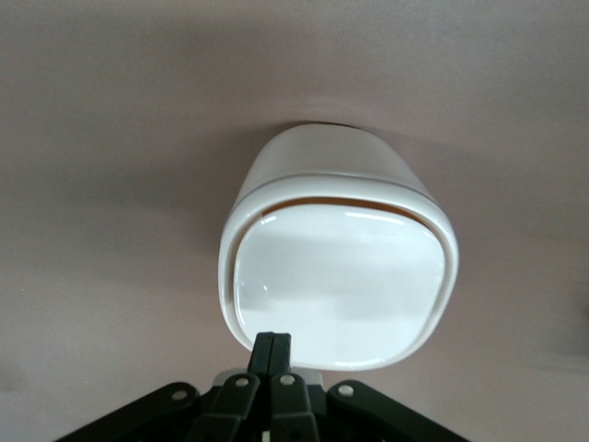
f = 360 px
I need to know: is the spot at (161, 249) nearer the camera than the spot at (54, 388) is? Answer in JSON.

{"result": true}

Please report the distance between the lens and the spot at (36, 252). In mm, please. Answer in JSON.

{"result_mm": 363}

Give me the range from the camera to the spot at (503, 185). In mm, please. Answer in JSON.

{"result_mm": 309}

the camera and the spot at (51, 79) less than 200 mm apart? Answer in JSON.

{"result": false}

